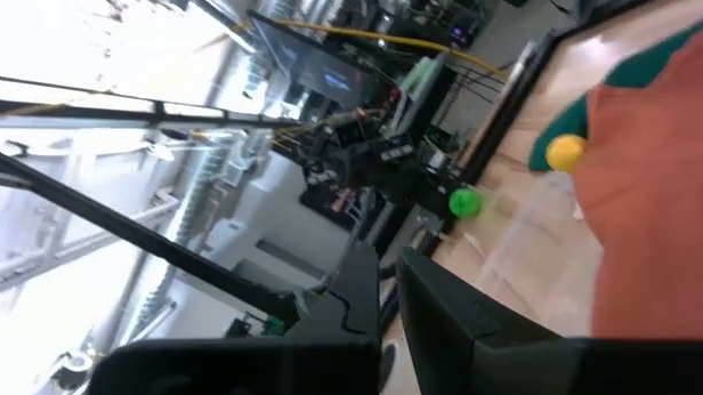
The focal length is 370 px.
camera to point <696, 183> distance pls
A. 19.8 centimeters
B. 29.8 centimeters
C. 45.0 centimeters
A
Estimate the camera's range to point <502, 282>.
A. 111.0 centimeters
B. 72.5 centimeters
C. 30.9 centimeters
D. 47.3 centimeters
D
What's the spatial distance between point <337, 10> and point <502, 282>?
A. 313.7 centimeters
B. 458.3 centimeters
B
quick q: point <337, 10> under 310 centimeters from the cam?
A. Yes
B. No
B
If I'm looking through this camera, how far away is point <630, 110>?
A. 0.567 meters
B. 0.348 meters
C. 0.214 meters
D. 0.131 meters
B
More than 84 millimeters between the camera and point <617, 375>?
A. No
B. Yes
A
